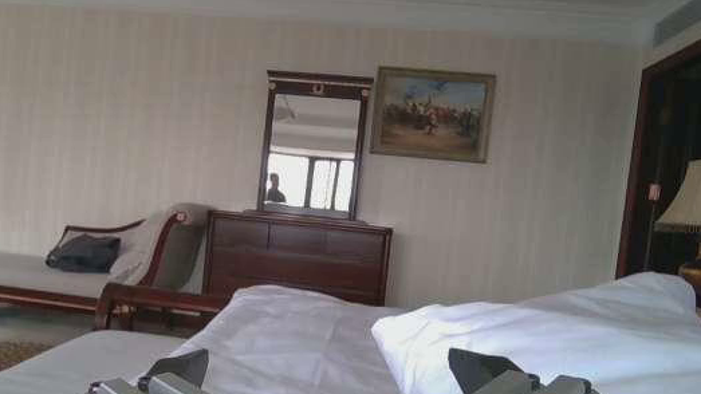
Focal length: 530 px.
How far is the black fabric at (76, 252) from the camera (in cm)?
345.7
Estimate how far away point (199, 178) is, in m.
3.838
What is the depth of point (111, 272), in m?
3.341
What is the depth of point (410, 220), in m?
3.703
